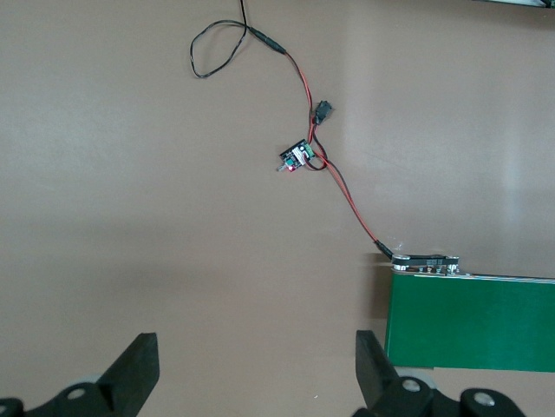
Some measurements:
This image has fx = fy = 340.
Q1. To get the tool pointing straight at the small circuit board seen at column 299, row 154, which way do I go and by how much? (Unit: m)
A1. 0.041 m right, 0.123 m up

Q2. camera to the small circuit board distance pls
(Unit: m)
A2. Approximately 0.556 m

